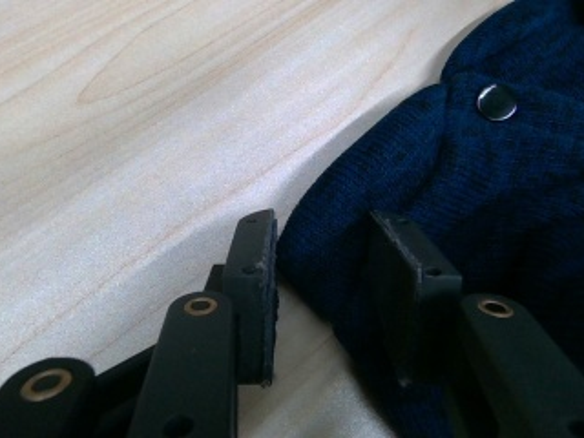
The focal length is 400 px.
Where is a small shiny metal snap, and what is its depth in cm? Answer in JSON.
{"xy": [497, 101], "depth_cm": 10.7}
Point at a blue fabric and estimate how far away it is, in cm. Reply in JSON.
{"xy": [537, 192], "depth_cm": 9.8}
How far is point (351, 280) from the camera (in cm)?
9.4
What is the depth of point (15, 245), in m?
0.11
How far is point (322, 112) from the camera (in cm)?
13.2
